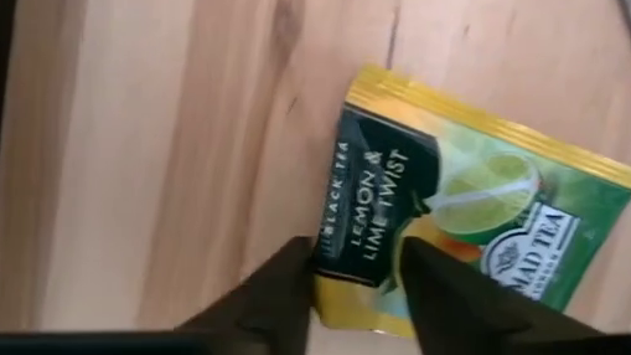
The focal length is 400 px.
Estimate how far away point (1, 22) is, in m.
0.080
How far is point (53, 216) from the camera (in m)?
0.084
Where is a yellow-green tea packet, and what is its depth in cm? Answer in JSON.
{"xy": [469, 232], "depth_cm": 8.7}
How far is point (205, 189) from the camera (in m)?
0.085
